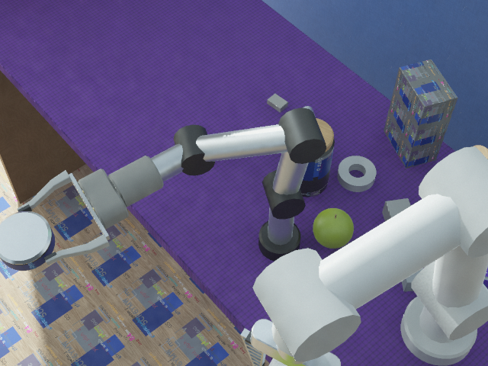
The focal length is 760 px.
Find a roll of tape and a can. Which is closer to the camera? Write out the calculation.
Roll of tape: pixel (360, 166), depth ≈ 142.5 cm
Can: pixel (25, 240), depth ≈ 111.6 cm
Comparison: 111.6 < 142.5
Closer: can
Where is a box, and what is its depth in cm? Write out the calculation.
Pixel: (419, 113)
Endpoints: (407, 168), (433, 61)
Size in the image = √((433 − 407)² + (168 − 61)²) = 110 px
Actual size ≈ 20.5 cm
Distance from the camera = focal length × actual size / size in the image = 760 × 20.5 / 110 = 141.6 cm
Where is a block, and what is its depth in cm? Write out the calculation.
Pixel: (277, 103)
Endpoints: (269, 97), (285, 107)
Size in the image = √((285 − 269)² + (107 − 97)²) = 19 px
Actual size ≈ 3.8 cm
Distance from the camera = focal length × actual size / size in the image = 760 × 3.8 / 19 = 152.0 cm
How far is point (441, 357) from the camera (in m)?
1.185
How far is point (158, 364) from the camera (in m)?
2.029
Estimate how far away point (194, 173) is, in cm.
120.7
